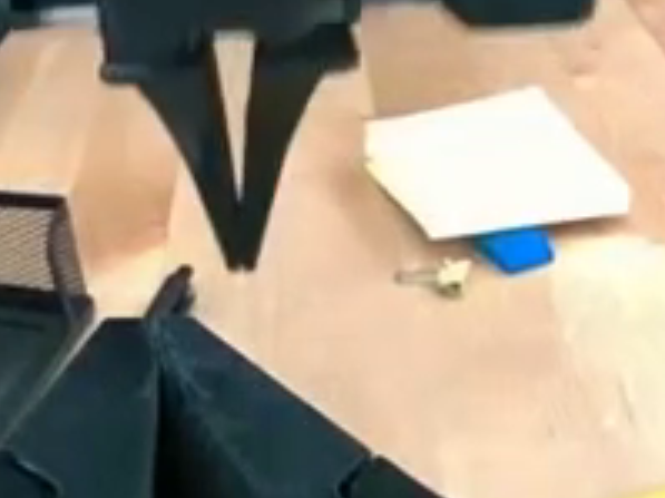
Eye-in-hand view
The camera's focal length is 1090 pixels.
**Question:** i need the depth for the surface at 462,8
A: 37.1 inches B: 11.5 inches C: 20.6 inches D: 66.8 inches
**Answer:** B

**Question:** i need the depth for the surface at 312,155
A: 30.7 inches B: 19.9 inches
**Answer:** B

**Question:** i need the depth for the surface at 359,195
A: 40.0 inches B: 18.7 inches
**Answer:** B

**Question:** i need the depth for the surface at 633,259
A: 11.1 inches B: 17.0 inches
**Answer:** B

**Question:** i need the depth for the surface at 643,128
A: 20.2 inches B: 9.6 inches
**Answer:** A

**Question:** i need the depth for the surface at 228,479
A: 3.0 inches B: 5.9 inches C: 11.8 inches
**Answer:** A

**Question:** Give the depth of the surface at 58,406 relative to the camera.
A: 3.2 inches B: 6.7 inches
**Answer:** A

